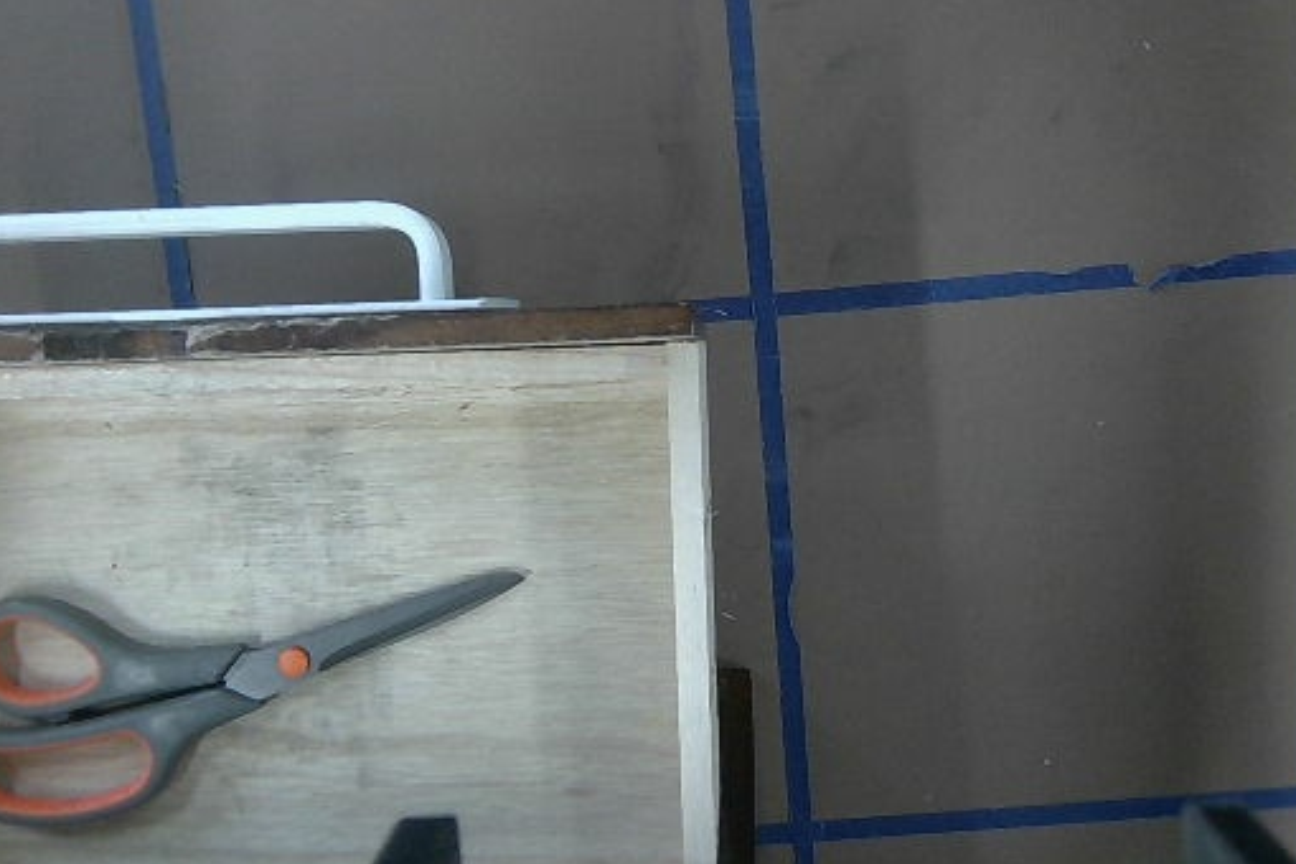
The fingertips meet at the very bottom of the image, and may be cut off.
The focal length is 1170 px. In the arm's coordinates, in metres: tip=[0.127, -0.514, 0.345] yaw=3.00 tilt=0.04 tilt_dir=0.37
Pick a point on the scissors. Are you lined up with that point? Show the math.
Scissors: at (135, 705)
Going straight down, the gripper lands at: (780, 446)
Gap right in the image ≈ -0.216 m
Gap up in the image ≈ -0.065 m
Image right, in the arm's axes = (cos(yaw), sin(yaw)) = (cos(3.00), sin(3.00)) = (-0.990, 0.141)
Image up, in the arm's axes = (-sin(yaw), cos(yaw)) = (-0.141, -0.990)
Move = gap right × image right + gap up × image up = -0.216 × (-0.990, 0.141) + (-0.065) × (-0.141, -0.990) = (0.223, 0.034) m
Target = tip + move = (0.127, -0.514) + (0.223, 0.034) = (0.350, -0.480) m
Distance to move = √(0.223² + 0.034²) = 0.226 m
Lined up (within 0.02 m)? 0.226 ≥ 0.02, so no
